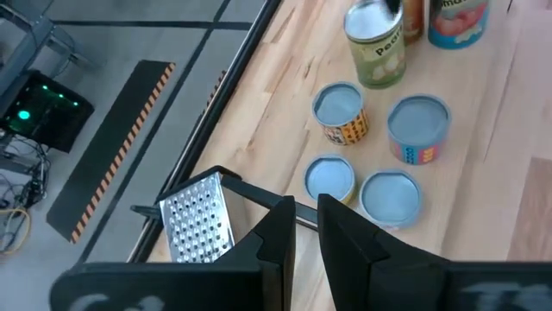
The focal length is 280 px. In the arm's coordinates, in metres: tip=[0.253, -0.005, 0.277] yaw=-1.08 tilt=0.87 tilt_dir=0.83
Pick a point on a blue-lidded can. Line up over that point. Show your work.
Blue-lidded can: pixel (459, 16)
Where the gripper would land: (372, 268)
Gap right in the image ≈ 0.148 m
Gap up in the image ≈ 0.261 m
Image right, in the arm's axes = (cos(yaw), sin(yaw)) = (cos(-1.08), sin(-1.08)) = (0.471, -0.882)
Image up, in the arm's axes = (-sin(yaw), cos(yaw)) = (0.882, 0.471)
Move = gap right × image right + gap up × image up = 0.148 × (0.471, -0.882) + 0.261 × (0.882, 0.471) = (0.300, -0.008) m
New position = tip + move = (0.253, -0.005) + (0.300, -0.008) = (0.553, -0.013) m
Length of the move = √(0.300² + (-0.008)²) = 0.300 m
Lined up to begin with (within 0.02 m)? 0.300 ≥ 0.02, so no
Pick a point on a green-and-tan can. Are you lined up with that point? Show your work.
Green-and-tan can: pixel (373, 26)
Where the gripper would land: (372, 268)
Gap right in the image ≈ 0.050 m
Gap up in the image ≈ 0.246 m
Image right, in the arm's axes = (cos(yaw), sin(yaw)) = (cos(-1.08), sin(-1.08)) = (0.471, -0.882)
Image up, in the arm's axes = (-sin(yaw), cos(yaw)) = (0.882, 0.471)
Move = gap right × image right + gap up × image up = 0.050 × (0.471, -0.882) + 0.246 × (0.882, 0.471) = (0.241, 0.072) m
New position = tip + move = (0.253, -0.005) + (0.241, 0.072) = (0.494, 0.067) m
Length of the move = √(0.241² + 0.072²) = 0.252 m
Lined up (within 0.02 m)? 0.252 ≥ 0.02, so no
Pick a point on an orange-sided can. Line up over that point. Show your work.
Orange-sided can: pixel (412, 20)
Where the gripper would land: (372, 268)
Gap right in the image ≈ 0.105 m
Gap up in the image ≈ 0.301 m
Image right, in the arm's axes = (cos(yaw), sin(yaw)) = (cos(-1.08), sin(-1.08)) = (0.471, -0.882)
Image up, in the arm's axes = (-sin(yaw), cos(yaw)) = (0.882, 0.471)
Move = gap right × image right + gap up × image up = 0.105 × (0.471, -0.882) + 0.301 × (0.882, 0.471) = (0.315, 0.049) m
New position = tip + move = (0.253, -0.005) + (0.315, 0.049) = (0.568, 0.044) m
Length of the move = √(0.315² + 0.049²) = 0.319 m
Lined up to begin with (within 0.02 m)? 0.319 ≥ 0.02, so no
